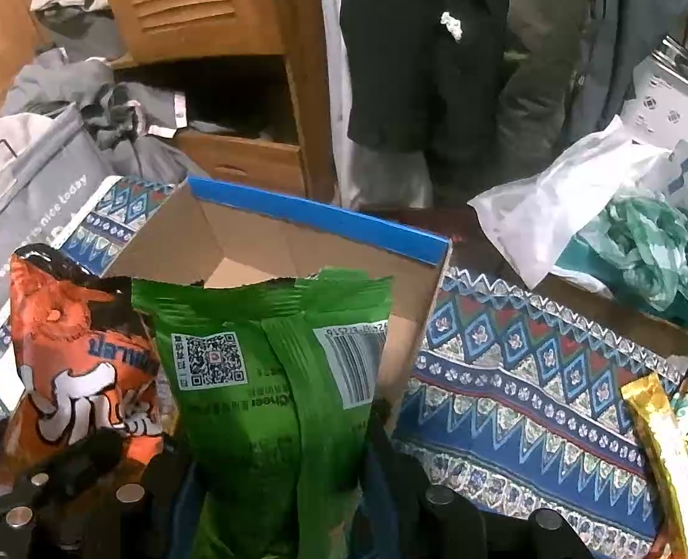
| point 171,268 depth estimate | 314 mm. |
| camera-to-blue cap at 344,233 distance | Not in view. |
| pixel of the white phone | No white phone in this image. |
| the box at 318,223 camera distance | 279 mm. |
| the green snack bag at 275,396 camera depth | 86 mm. |
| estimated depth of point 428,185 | 776 mm. |
